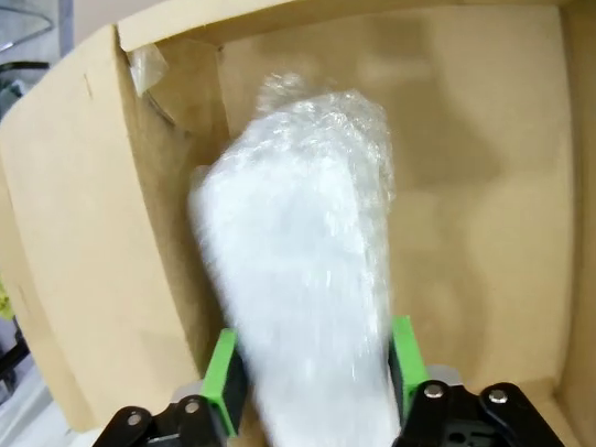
Prompt: From the wrapped clock at 299,292, how far is the cardboard box at 507,160?
[a] 222 millimeters
[b] 381 millimeters
[c] 130 millimeters
[d] 653 millimeters
Response: c

Prompt: From the point at 423,86, how far is the point at 582,405?
[a] 200 millimeters
[b] 438 millimeters
[c] 42 millimeters
[d] 91 millimeters
Response: a

Prompt: From the point at 472,290, how far is the point at 228,215?
[a] 228 millimeters
[b] 356 millimeters
[c] 554 millimeters
[d] 146 millimeters
Response: d

Prompt: From the point at 561,259, how far is the point at 122,50?
[a] 230 millimeters
[b] 116 millimeters
Response: a

Prompt: Compared with the wrapped clock at 299,292, is the cardboard box at 507,160 closer to the camera?
[a] No
[b] Yes
Response: a

Prompt: what's the gap in depth from the point at 228,215 to the point at 582,405
[a] 32 millimeters
[b] 49 millimeters
Response: b

Prompt: which one is more distant the point at 472,290 or the point at 122,50
[a] the point at 472,290
[b] the point at 122,50
Response: a

